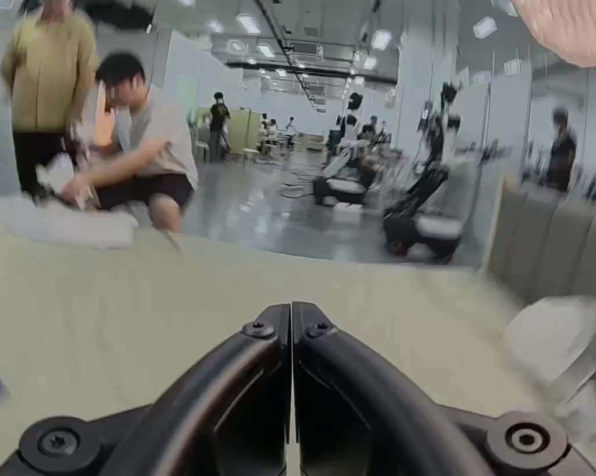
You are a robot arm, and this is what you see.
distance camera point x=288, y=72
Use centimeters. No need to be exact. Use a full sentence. Along the camera's viewing axis, point x=288, y=72 is 638 cm out.
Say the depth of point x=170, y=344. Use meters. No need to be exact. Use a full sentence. Point x=170, y=344 is at a depth of 0.61 m.
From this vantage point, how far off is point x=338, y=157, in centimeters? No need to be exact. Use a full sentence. Relative to the camera, point x=338, y=157 sits at a depth of 428 cm.
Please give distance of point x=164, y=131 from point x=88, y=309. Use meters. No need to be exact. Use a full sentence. A straight line from point x=164, y=131 to point x=88, y=309 would be 1.09 m long.
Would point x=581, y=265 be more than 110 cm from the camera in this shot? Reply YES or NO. NO
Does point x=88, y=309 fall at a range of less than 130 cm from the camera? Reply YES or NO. YES
